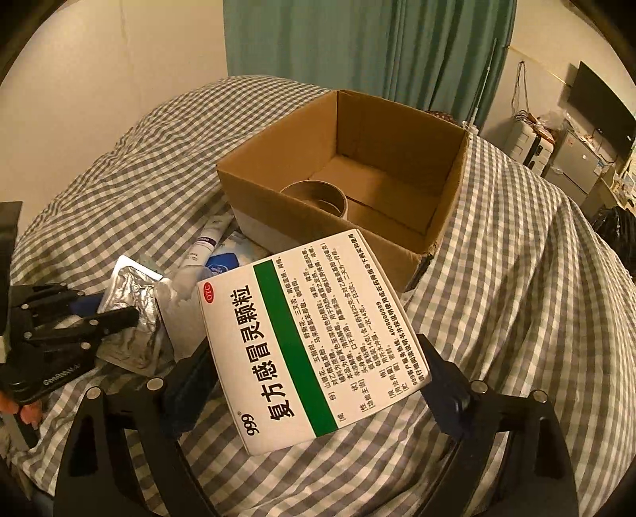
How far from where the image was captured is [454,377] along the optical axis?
7.3cm

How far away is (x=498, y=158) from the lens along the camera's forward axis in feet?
1.200

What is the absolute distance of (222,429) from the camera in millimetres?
147

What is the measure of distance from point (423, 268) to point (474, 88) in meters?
2.186

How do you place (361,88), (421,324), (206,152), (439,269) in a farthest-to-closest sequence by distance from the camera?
(361,88), (206,152), (439,269), (421,324)

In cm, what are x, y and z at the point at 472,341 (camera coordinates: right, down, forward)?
(15.4, 7.3, 20.1)

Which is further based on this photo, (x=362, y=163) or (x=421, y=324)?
(x=362, y=163)

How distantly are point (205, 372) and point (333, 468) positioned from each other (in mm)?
130

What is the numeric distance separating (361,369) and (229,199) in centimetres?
18.8

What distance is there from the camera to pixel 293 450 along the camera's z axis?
0.465ft

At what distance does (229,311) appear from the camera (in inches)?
3.65

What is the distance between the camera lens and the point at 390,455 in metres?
0.143

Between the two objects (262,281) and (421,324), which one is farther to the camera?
(421,324)

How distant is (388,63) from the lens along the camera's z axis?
4.719 ft

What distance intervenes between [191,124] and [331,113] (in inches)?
12.06

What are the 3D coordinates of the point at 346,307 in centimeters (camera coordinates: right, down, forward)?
(1.1, 1.5, 9.4)

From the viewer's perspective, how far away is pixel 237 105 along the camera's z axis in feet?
1.446

